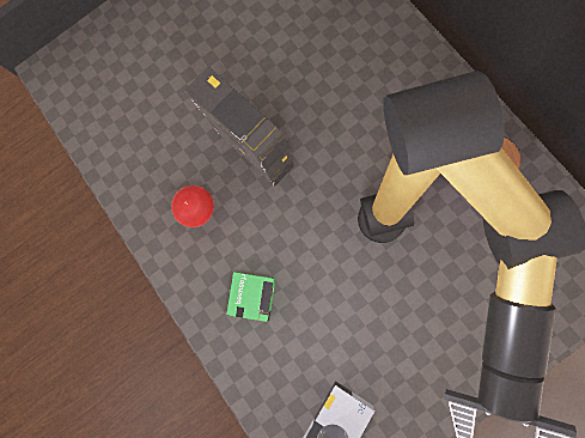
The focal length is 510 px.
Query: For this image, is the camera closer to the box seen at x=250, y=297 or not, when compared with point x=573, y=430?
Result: no
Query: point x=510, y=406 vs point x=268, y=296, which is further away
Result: Point x=268, y=296 is farther.
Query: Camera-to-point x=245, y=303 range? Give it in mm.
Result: Somewhere near 911 mm.
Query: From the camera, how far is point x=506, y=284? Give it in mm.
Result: Estimated at 516 mm.
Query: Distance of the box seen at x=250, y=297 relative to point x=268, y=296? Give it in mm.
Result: It's about 32 mm.
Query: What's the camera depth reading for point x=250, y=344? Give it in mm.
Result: Roughly 933 mm.
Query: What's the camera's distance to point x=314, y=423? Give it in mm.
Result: Close to 866 mm.
